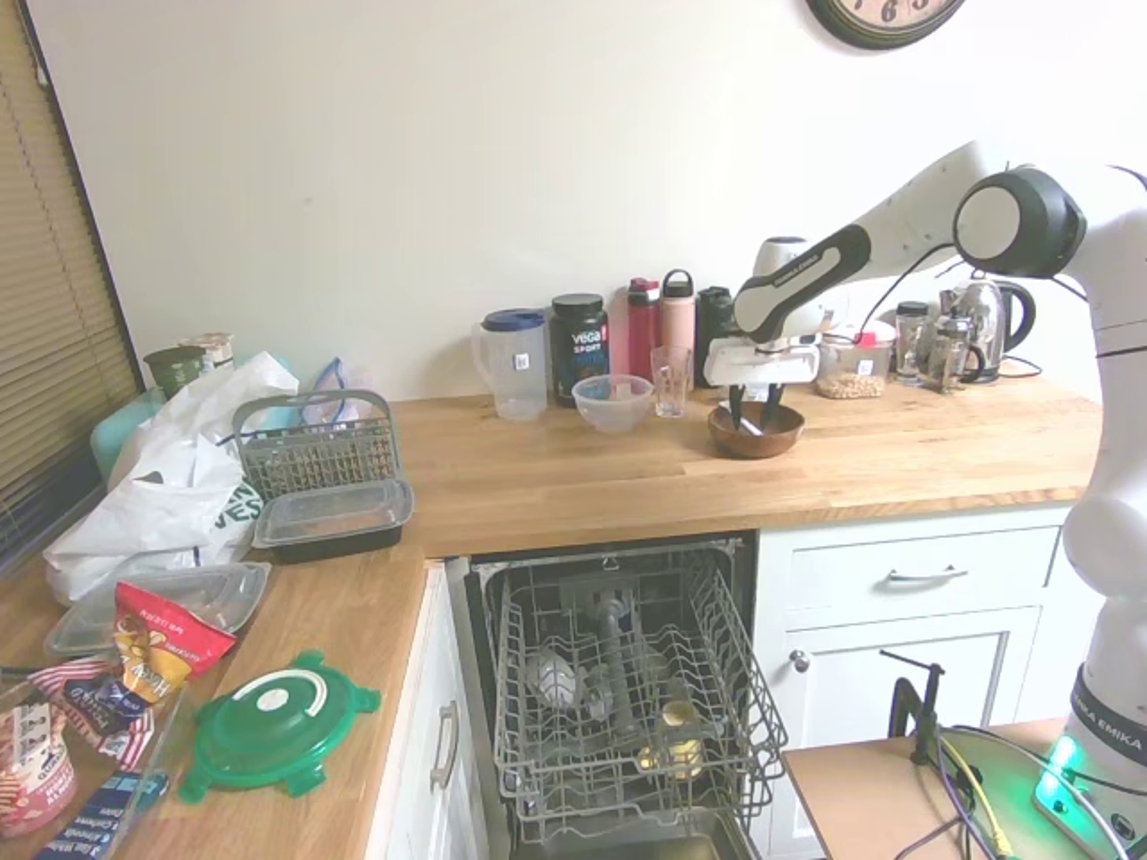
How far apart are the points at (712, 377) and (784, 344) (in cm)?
12.9
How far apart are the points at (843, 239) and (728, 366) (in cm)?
34.9
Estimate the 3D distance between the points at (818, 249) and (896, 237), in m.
0.10
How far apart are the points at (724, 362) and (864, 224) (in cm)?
36.6
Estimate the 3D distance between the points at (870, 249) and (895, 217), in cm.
4.5
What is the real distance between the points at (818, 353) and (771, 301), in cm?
25.6
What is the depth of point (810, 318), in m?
1.04
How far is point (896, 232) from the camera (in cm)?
85.8
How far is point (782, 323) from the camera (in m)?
1.02
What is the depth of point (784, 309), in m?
0.99
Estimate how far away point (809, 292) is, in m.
0.95
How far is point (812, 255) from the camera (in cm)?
93.8
